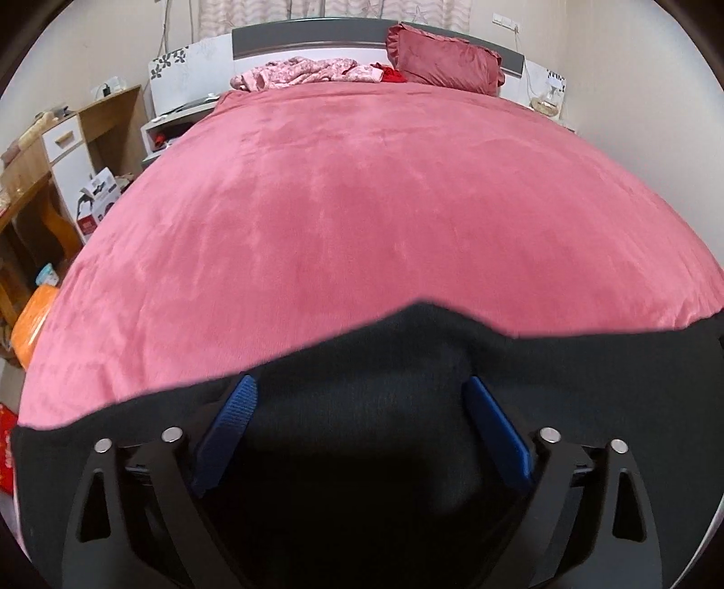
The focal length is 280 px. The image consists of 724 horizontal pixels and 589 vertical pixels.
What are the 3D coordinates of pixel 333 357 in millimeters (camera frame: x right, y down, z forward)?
(-12, 23, 115)

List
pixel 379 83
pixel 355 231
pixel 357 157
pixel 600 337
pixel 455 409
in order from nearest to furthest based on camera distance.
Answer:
pixel 455 409 → pixel 600 337 → pixel 355 231 → pixel 357 157 → pixel 379 83

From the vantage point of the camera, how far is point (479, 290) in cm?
15.2

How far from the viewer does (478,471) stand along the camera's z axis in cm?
8.3

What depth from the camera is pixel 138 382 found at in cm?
11.1

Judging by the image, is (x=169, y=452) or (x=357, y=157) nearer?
(x=169, y=452)

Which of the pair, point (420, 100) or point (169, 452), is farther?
point (420, 100)

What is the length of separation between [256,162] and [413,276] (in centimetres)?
23.1

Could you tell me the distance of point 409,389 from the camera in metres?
0.106

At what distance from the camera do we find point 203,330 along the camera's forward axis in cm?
13.2

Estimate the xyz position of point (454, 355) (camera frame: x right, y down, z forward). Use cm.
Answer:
(4.1, 2.4, 11.7)

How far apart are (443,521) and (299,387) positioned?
77 mm

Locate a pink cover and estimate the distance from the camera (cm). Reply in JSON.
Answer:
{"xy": [362, 204], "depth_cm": 20.5}

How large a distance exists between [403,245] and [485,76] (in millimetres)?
1771

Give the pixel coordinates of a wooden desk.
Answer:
(68, 136)

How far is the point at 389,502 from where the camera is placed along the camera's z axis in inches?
3.12

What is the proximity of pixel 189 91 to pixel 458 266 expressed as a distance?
177.7cm

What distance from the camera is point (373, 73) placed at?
951 millimetres

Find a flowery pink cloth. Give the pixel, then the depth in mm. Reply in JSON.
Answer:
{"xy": [299, 73], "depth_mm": 906}

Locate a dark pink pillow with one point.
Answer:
(444, 59)

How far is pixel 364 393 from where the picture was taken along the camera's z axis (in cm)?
10.5
